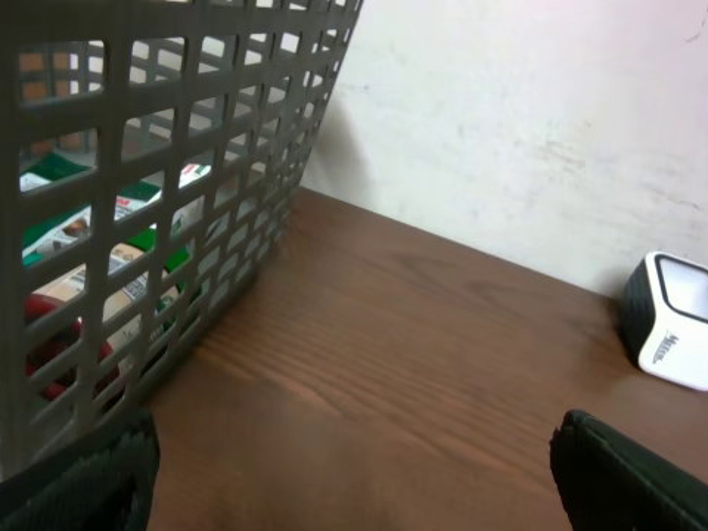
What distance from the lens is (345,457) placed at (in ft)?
0.976

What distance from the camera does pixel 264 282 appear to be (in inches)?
17.14

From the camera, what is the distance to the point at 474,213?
0.609m

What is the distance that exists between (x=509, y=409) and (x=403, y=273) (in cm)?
18.8

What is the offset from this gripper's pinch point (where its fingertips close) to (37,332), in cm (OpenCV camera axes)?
(-10.0, -1.3, 5.6)

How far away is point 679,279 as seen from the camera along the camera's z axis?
0.497 meters

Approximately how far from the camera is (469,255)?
602 millimetres

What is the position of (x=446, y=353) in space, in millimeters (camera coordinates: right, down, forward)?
(80, 77, 418)

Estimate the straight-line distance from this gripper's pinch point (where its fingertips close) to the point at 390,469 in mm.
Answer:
225

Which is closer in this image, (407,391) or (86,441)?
(86,441)

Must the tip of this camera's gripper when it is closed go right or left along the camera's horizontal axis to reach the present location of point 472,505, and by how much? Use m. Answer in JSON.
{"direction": "right", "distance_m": 0.074}

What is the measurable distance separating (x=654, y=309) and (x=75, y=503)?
1.692 feet

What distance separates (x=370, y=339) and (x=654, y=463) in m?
0.340

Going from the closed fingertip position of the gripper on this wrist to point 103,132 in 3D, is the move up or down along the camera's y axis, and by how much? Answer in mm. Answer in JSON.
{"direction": "up", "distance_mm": 73}

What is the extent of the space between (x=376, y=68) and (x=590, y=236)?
330 millimetres

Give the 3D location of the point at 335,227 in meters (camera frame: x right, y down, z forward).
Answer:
(-0.022, -0.045, 0.570)

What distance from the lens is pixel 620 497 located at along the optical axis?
0.237 ft

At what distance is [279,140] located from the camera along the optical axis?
307 mm

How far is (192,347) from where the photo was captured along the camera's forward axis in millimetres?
340

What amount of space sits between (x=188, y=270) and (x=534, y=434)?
0.912ft

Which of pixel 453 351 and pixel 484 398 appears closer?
pixel 484 398

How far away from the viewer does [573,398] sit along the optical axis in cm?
41.1

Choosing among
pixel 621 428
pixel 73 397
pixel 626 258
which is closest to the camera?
pixel 73 397

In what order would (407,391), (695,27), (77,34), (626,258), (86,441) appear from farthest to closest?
(626,258), (695,27), (407,391), (77,34), (86,441)

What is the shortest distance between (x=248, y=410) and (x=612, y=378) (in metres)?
0.347

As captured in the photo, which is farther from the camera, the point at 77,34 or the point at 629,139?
the point at 629,139

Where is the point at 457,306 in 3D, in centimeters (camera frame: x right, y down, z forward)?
(10.6, 4.1, 48.9)
